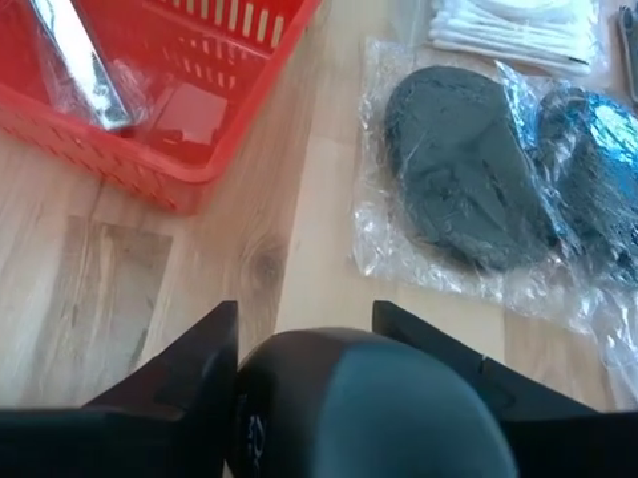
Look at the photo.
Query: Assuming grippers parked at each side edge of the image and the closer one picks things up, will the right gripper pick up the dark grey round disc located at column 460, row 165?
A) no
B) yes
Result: B
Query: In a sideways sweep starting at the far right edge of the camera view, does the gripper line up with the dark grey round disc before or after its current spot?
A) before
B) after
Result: A
